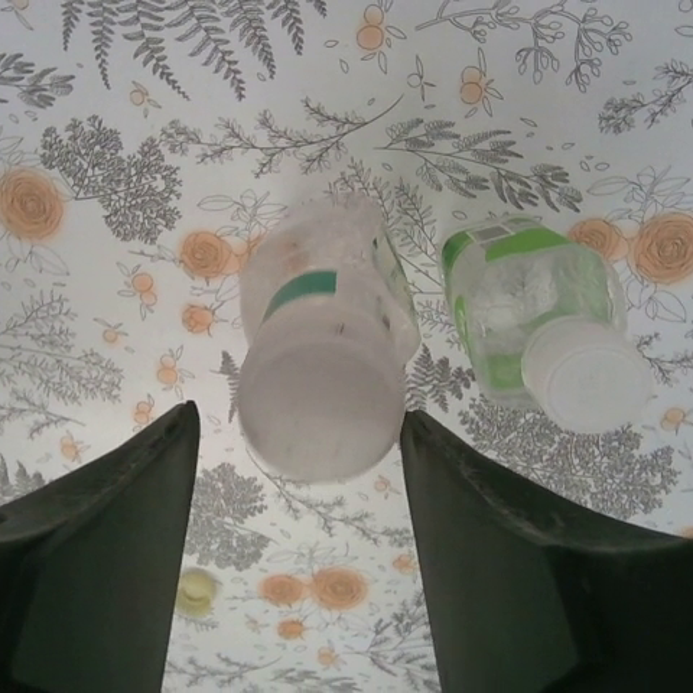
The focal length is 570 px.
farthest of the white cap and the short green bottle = short green bottle
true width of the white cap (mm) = 38
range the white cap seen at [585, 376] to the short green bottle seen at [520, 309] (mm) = 38
